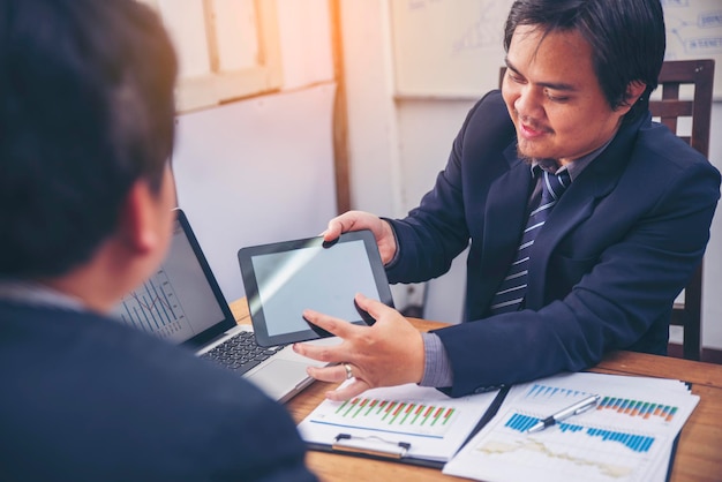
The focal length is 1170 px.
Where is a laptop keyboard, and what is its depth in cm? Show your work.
Location: (240, 352)
Edges: (201, 356), (284, 345)
Size in pixels = √((284 - 201)² + (356 - 345)²) = 84 px
Real size ≈ 13.1 cm
Distance = focal length · real size / size in pixels = 1170 · 13.1 / 84 = 182.5 cm
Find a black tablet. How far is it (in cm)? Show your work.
Location: (309, 284)
Edges: (248, 301), (382, 263)
Size in pixels = √((382 - 248)² + (301 - 263)²) = 139 px
Real size ≈ 21.0 cm
Distance = focal length · real size / size in pixels = 1170 · 21.0 / 139 = 176.8 cm
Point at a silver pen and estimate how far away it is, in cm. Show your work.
Location: (565, 413)
Edges: (527, 431), (599, 398)
Size in pixels = √((599 - 527)² + (431 - 398)²) = 79 px
Real size ≈ 10.9 cm
Distance = focal length · real size / size in pixels = 1170 · 10.9 / 79 = 161.4 cm
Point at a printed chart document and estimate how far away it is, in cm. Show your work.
Location: (396, 423)
Edges: (299, 428), (486, 412)
Size in pixels = √((486 - 299)² + (428 - 412)²) = 188 px
Real size ≈ 25.8 cm
Distance = focal length · real size / size in pixels = 1170 · 25.8 / 188 = 160.6 cm
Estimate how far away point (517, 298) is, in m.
2.063
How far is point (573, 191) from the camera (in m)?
1.944
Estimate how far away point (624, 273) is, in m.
1.828
